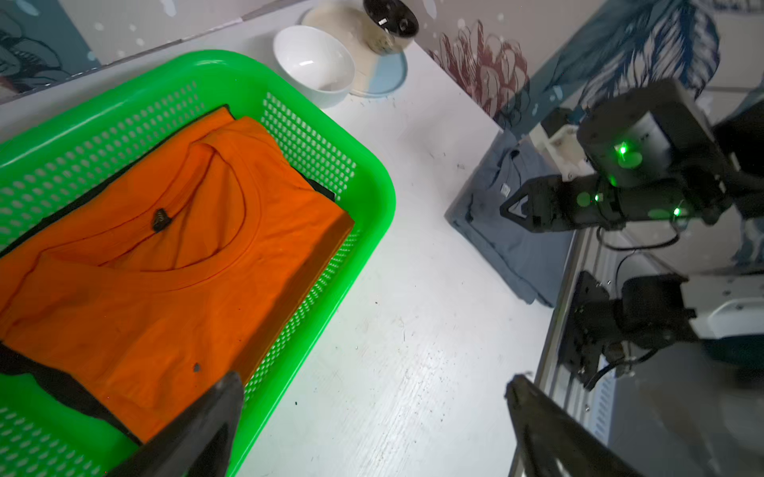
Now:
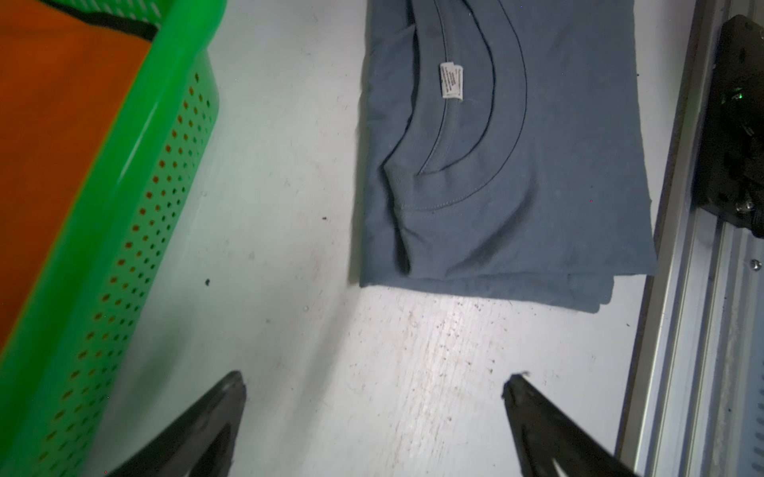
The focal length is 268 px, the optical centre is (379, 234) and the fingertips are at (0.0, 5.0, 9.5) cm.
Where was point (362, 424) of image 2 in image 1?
[369, 426]
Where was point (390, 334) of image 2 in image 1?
[394, 378]
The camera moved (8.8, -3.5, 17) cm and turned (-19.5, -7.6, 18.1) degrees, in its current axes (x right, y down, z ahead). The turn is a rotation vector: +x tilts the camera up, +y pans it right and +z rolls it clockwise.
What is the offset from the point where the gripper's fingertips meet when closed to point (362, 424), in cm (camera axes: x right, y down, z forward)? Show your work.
In image 1: (369, 426)
Lens distortion: small
Corrected for the turn = (369, 426) rotated by (19.5, 7.6, -18.1) degrees = (442, 304)
Parallax in y = 304 - 424 = -120 px
Pixels from centre = 304 - 234 = 70 px
Depth = (focal length * move down - pixels from centre * move ahead) / parallax = (268 * (-3.5) - 70 * 17) / (-120) = (-938 - 1190) / (-120) = -2128 / (-120) = 17.7 cm
Right of the camera: about -1.1 cm
Down from the camera: about 11.8 cm
From the fingertips = (right, down, depth) - fingertips = (-1.1, 11.8, 17.7) - (0.0, 5.0, 9.5) = (-1.1, 6.8, 8.2) cm
Is that point where the fingertips would close? no
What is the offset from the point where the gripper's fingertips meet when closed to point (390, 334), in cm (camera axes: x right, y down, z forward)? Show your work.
In image 1: (394, 378)
Lens distortion: small, but non-square pixels can throw off triangulation
Estimated depth: about 18.0 cm
Right of the camera: about 0.8 cm
Down from the camera: about 6.3 cm
From the fingertips = (right, down, depth) - fingertips = (0.8, 6.3, 18.0) - (0.0, 5.0, 9.5) = (0.8, 1.3, 8.5) cm
Is that point where the fingertips would close? no
